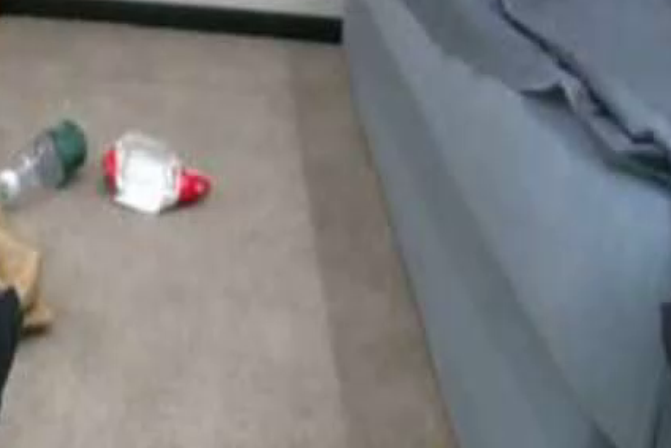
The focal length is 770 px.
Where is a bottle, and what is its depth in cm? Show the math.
Pixel: (49, 162)
Opposite edges: (2, 205), (83, 131)
Size in the image = √((83 - 2)² + (205 - 131)²) = 110 px
Actual size ≈ 15.2 cm
Depth = focal length · actual size / size in the image = 770 · 15.2 / 110 = 106.4 cm
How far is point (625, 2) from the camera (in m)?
0.77
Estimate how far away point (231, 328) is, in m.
0.91
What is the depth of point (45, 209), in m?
1.09
